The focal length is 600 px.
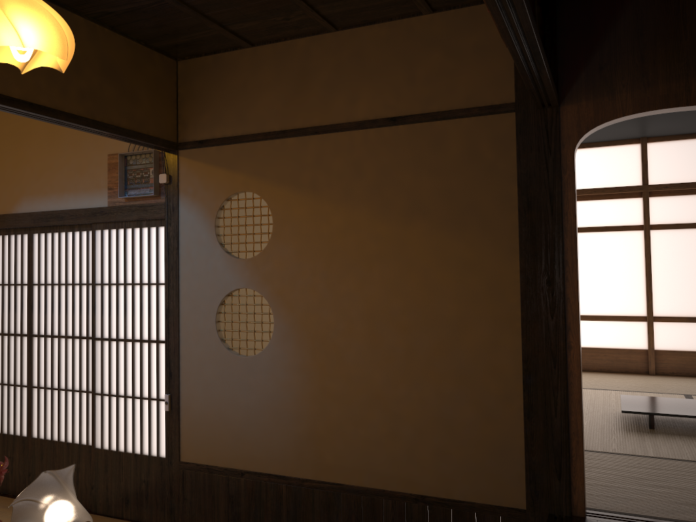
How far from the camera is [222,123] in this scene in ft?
12.5

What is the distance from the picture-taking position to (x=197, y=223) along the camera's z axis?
12.7ft

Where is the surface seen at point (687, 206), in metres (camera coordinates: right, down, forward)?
(5.78, -0.62, 10.26)

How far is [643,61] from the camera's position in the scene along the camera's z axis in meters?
2.85

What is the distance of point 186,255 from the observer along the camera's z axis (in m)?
3.88

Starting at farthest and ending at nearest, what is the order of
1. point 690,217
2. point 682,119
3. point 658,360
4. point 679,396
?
point 690,217, point 658,360, point 682,119, point 679,396

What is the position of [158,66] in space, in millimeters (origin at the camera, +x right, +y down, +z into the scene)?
(-1195, -1116, 3791)

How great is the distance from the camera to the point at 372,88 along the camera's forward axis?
3.40 metres

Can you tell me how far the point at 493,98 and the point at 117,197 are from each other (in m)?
2.58

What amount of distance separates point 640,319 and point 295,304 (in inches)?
185

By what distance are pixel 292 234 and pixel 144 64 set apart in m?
1.39

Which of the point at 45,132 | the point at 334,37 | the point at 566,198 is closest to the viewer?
the point at 566,198

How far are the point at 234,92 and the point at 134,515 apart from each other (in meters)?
2.85

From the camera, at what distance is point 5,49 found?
323cm

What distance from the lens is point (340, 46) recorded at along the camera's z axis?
349cm

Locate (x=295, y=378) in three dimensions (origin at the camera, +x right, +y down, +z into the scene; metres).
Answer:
(-0.31, 0.79, 3.54)

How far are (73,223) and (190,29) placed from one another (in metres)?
1.71

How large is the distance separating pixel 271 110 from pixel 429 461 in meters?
2.21

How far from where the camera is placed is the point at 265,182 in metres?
3.66

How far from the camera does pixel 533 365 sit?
3004 millimetres

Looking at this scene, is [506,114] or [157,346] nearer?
[506,114]

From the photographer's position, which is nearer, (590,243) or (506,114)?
(506,114)

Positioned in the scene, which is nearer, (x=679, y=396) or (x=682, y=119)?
(x=679, y=396)
